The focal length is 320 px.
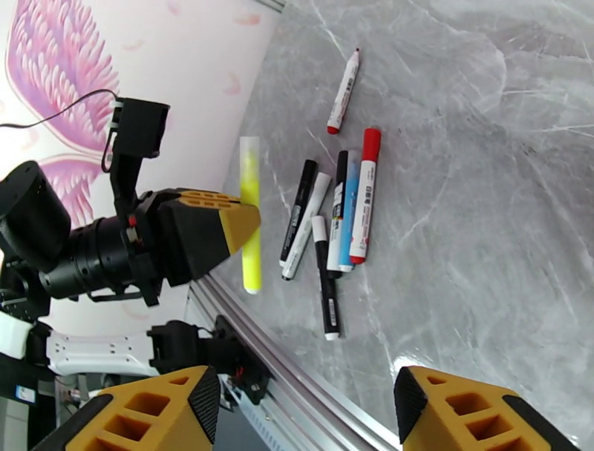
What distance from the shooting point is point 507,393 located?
0.197 ft

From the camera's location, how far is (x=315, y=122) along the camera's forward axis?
1.420 feet

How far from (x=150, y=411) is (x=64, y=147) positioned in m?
0.684

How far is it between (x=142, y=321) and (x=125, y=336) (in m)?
0.348

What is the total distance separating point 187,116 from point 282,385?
1.907 ft

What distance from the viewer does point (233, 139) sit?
28.08 inches

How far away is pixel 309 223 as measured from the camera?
1.273ft

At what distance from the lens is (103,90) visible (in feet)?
1.672

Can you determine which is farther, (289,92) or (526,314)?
(289,92)

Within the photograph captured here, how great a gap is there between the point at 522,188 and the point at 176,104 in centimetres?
67.3

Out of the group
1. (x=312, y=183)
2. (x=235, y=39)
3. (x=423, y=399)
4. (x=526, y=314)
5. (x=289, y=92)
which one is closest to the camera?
(x=423, y=399)

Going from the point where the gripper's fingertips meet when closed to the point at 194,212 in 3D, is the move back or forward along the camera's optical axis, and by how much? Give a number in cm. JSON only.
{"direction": "forward", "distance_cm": 11.6}

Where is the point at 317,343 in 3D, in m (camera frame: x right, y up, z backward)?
(0.015, -0.135, -0.350)

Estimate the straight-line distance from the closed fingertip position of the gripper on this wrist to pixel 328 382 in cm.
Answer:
26.7

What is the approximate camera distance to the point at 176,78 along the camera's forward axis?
608 millimetres

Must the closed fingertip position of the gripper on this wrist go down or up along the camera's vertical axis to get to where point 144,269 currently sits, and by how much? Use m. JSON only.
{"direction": "up", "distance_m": 0.020}

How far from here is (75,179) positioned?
535 mm

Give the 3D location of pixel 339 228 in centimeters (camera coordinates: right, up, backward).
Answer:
(3.8, -0.1, -33.7)

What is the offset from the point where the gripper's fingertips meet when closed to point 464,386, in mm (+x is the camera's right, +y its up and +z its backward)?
(42, 5, 21)

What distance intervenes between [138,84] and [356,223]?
0.580 m

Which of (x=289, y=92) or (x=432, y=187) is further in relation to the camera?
(x=289, y=92)

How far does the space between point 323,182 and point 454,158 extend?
0.169 meters

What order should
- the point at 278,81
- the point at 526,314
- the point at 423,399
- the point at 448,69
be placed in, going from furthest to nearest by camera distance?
1. the point at 278,81
2. the point at 448,69
3. the point at 526,314
4. the point at 423,399

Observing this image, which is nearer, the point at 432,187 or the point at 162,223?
the point at 162,223

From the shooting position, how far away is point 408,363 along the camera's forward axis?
25.2 cm

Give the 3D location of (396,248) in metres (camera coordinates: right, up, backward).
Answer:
(0.087, -0.020, -0.289)

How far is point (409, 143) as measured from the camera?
296mm
